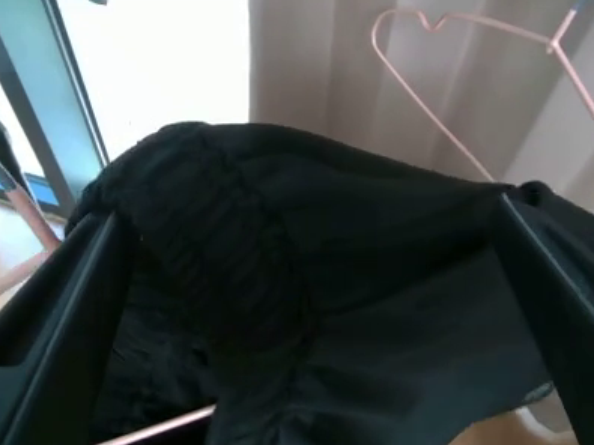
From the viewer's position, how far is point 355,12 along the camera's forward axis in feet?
2.105

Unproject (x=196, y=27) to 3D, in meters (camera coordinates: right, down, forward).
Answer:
(-0.212, -0.407, 1.014)

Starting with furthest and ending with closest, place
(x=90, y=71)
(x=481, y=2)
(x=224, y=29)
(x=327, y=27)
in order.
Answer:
(x=90, y=71), (x=224, y=29), (x=327, y=27), (x=481, y=2)

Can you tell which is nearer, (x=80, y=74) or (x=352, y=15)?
(x=352, y=15)

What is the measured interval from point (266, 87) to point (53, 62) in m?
0.693

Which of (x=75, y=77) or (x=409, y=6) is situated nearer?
(x=409, y=6)

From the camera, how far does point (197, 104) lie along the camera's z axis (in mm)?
1183

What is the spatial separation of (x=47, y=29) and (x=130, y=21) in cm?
20.1

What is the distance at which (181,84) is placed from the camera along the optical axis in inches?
45.47

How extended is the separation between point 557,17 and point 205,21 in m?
0.679

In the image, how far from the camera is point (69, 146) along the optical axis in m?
1.255

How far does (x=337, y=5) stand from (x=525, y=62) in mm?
246

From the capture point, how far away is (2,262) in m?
1.457

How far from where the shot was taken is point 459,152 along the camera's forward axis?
29.12 inches

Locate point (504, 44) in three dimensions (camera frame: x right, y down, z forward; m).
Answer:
(0.250, -0.215, 0.597)

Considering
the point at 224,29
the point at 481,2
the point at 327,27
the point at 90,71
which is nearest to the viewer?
the point at 481,2

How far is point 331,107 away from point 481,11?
262mm

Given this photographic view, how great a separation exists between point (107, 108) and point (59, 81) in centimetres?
14.9

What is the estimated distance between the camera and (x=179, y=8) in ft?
3.258

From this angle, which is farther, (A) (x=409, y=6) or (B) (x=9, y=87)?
(B) (x=9, y=87)

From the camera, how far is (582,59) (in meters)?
0.570

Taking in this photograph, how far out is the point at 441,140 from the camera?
2.493 feet

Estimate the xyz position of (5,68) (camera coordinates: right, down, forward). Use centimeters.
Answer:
(-62.8, -33.2, 101.7)
